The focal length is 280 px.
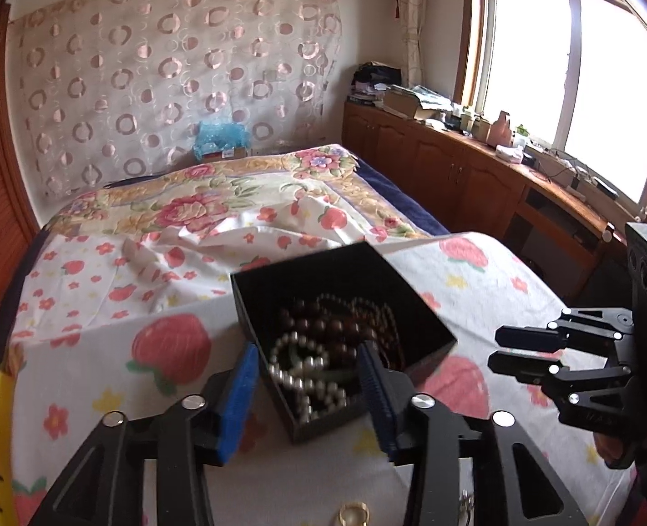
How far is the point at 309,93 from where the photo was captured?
174.9 cm

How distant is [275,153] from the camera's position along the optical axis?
192.0 centimetres

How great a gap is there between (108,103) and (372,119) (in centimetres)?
177.8

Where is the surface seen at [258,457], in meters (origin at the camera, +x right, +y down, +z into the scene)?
(-0.042, 0.130, 0.151)

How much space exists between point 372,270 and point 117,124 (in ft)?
6.212

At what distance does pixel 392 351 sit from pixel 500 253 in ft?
0.929

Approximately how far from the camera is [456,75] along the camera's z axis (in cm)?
142.2

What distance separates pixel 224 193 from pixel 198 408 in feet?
3.431

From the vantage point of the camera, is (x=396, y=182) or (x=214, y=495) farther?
(x=396, y=182)

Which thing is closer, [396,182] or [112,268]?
[112,268]

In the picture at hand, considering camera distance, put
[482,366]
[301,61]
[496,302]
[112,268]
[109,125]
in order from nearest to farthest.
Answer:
[482,366] < [496,302] < [112,268] < [109,125] < [301,61]

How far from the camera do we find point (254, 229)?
0.701 meters

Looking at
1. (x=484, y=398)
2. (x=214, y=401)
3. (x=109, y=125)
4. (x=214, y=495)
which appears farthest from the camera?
(x=109, y=125)

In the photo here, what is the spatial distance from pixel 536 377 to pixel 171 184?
125.9 cm

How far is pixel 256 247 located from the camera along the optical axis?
0.696 m

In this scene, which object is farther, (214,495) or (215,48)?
(215,48)

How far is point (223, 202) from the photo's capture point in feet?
3.113

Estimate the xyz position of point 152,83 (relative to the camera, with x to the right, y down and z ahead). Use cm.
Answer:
(-102.8, -113.5, 122.7)

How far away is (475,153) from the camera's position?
1174mm

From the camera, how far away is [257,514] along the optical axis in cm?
11.8

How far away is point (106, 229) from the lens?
759 mm

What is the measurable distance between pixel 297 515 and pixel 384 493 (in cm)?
5.9

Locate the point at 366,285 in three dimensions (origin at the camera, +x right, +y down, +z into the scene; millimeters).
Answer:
(41, 20, 260)
